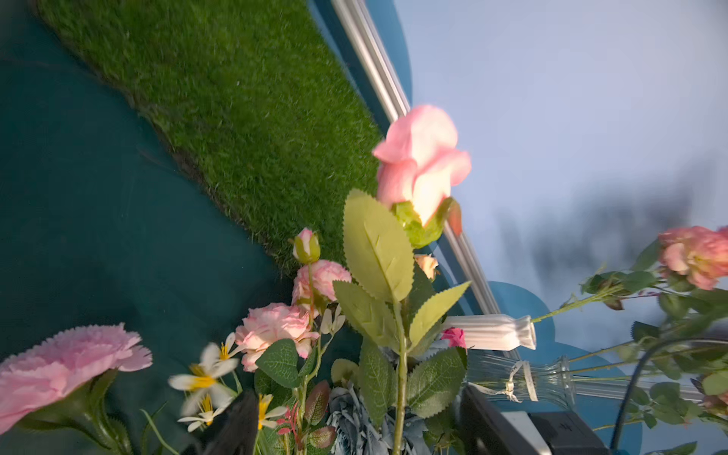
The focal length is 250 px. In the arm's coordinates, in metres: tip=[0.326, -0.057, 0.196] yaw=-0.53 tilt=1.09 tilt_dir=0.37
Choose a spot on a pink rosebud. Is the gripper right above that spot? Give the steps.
Pink rosebud: at (274, 323)
Where the gripper would land: (190, 358)
Offset right in the image: about 0.050 m
Offset up in the image: about 0.026 m
Image right, in the arm's axes = (cos(yaw), sin(yaw)) = (cos(-0.53), sin(-0.53)) = (0.863, -0.506)
Image up, in the arm's axes = (-sin(yaw), cos(yaw)) = (0.506, 0.863)
Move = offset right * image right + offset up * image up = 0.050 * (0.863, -0.506) + 0.026 * (0.506, 0.863) = (0.056, -0.003) m
New position = tip + move = (0.326, -0.057) + (0.056, -0.003) = (0.382, -0.060) m
Length of the move = sqrt(0.056^2 + (-0.003)^2) = 0.056 m
Lined up (within 0.02 m)? 0.056 >= 0.02, so no
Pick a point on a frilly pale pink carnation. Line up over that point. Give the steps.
Frilly pale pink carnation: at (61, 353)
Where the gripper would land: (190, 358)
Offset right in the image: about -0.073 m
Offset up in the image: about 0.010 m
Image right, in the arm's axes = (cos(yaw), sin(yaw)) = (cos(-0.53), sin(-0.53)) = (0.863, -0.506)
Image up, in the arm's axes = (-sin(yaw), cos(yaw)) = (0.506, 0.863)
Move = offset right * image right + offset up * image up = -0.073 * (0.863, -0.506) + 0.010 * (0.506, 0.863) = (-0.058, 0.046) m
New position = tip + move = (0.326, -0.057) + (-0.058, 0.046) = (0.268, -0.011) m
Length of the move = sqrt((-0.058)^2 + 0.046^2) = 0.074 m
Lined up to begin with (within 0.02 m)? 0.074 >= 0.02, so no
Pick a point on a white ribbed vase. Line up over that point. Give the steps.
White ribbed vase: at (496, 332)
Where the gripper would land: (190, 358)
Offset right in the image: about 0.407 m
Offset up in the image: about 0.015 m
Image right, in the arm's axes = (cos(yaw), sin(yaw)) = (cos(-0.53), sin(-0.53)) = (0.863, -0.506)
Image up, in the arm's axes = (-sin(yaw), cos(yaw)) = (0.506, 0.863)
Move = offset right * image right + offset up * image up = 0.407 * (0.863, -0.506) + 0.015 * (0.506, 0.863) = (0.359, -0.193) m
New position = tip + move = (0.326, -0.057) + (0.359, -0.193) = (0.685, -0.250) m
Length of the move = sqrt(0.359^2 + (-0.193)^2) = 0.408 m
Lined up to begin with (within 0.02 m)? 0.408 >= 0.02, so no
